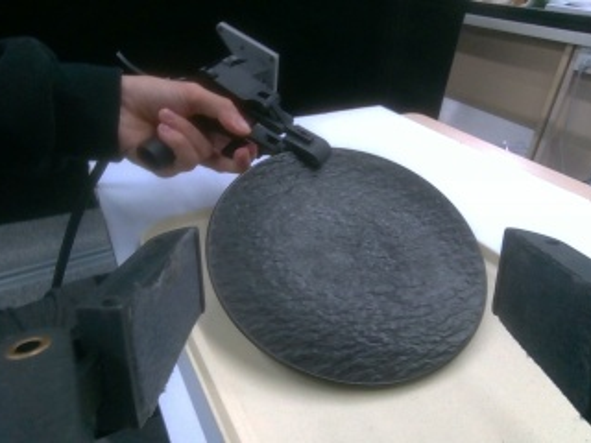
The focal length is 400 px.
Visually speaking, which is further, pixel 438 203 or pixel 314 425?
pixel 438 203

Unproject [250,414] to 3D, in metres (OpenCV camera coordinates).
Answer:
(-0.026, 0.111, 0.229)

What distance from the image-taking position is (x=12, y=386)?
0.172 feet

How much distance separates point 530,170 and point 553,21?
3.026 feet

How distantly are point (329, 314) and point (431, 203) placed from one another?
135 millimetres

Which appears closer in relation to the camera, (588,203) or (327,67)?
(588,203)

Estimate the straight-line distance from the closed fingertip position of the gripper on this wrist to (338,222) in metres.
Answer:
0.204

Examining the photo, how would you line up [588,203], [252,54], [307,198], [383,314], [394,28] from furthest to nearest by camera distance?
[394,28]
[588,203]
[252,54]
[307,198]
[383,314]

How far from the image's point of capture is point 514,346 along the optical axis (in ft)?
0.899

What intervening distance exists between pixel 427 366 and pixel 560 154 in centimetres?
131.7

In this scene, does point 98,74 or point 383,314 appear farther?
point 98,74

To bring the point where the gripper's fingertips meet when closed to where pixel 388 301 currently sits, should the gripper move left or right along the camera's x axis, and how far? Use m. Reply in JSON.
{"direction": "right", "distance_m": 0.052}

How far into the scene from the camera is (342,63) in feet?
2.814

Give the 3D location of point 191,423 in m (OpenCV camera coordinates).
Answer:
(-0.058, 0.113, 0.225)

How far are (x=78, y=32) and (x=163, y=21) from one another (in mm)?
148

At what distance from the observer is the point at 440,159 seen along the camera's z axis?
1.763ft

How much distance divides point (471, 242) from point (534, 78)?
1.234 metres

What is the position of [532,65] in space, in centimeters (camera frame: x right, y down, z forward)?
(76.5, -50.2, 125.4)

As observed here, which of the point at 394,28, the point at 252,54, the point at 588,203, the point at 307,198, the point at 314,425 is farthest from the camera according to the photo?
the point at 394,28

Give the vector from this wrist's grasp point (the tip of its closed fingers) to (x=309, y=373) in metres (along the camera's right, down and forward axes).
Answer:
(-0.005, 0.083, 0.127)

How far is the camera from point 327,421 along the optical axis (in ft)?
0.746

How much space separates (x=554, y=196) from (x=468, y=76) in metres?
1.162

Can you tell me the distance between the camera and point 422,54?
2.936 ft

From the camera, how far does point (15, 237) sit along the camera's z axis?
128.6cm

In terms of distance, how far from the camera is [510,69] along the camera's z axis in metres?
1.317

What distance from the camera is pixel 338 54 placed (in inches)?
33.38

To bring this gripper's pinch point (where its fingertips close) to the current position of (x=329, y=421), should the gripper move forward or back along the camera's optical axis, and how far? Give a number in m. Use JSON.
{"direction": "forward", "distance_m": 0.115}
